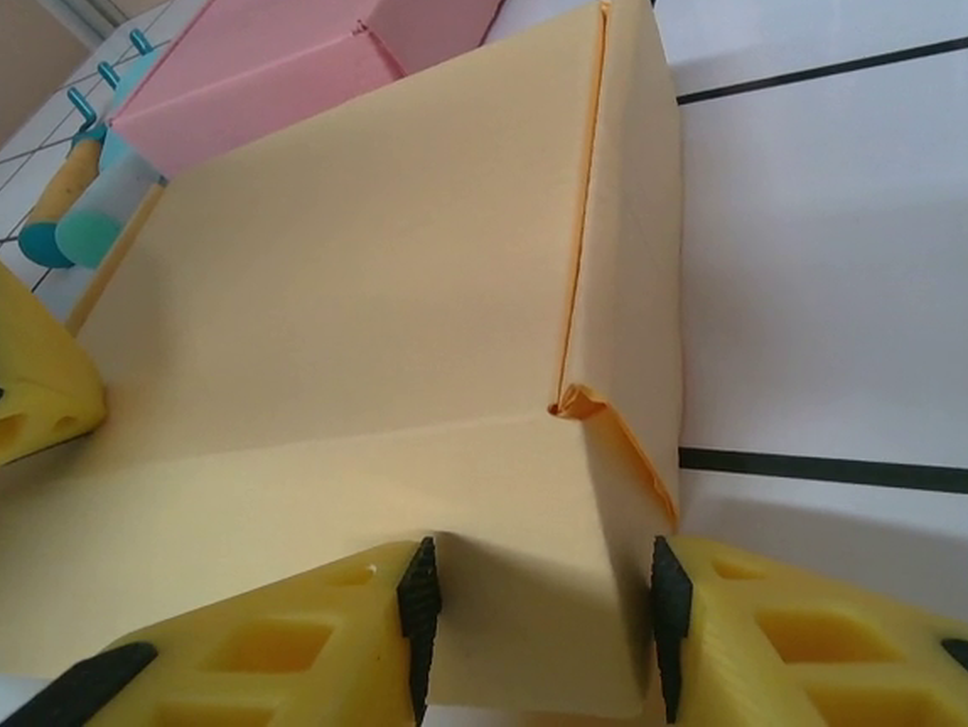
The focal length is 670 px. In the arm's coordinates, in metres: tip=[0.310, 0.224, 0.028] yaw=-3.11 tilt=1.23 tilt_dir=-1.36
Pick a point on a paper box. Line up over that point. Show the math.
Paper box: at (390, 323)
Going straight down, the gripper lands at: (545, 575)
Gap right in the image ≈ -0.025 m
Gap up in the image ≈ 0.048 m
Image right, in the arm's axes = (cos(yaw), sin(yaw)) = (cos(-3.11), sin(-3.11)) = (-1.000, -0.032)
Image up, in the arm's axes = (-sin(yaw), cos(yaw)) = (0.032, -1.000)
Move = gap right · image right + gap up · image up = -0.025 · (-1.000, -0.032) + 0.048 · (0.032, -1.000) = (0.027, -0.047) m
Target = tip + move = (0.310, 0.224) + (0.027, -0.047) = (0.337, 0.177) m
Distance to move = √(0.027² + (-0.047)²) = 0.054 m
Lined up already (within 0.02 m)? 0.054 ≥ 0.02, so no
